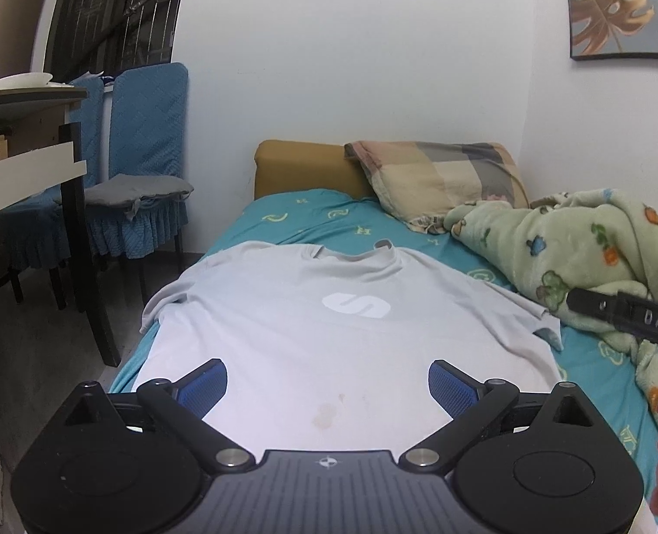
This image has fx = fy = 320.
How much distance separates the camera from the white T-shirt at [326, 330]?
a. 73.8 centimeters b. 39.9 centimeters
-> b.
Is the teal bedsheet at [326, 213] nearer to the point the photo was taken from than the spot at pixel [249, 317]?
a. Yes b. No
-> b.
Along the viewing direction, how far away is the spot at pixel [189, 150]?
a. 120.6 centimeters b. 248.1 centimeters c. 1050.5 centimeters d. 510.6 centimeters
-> a.
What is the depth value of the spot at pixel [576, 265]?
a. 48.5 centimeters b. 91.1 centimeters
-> a.
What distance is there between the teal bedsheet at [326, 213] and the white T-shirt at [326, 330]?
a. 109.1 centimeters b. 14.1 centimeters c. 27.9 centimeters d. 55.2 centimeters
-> d.
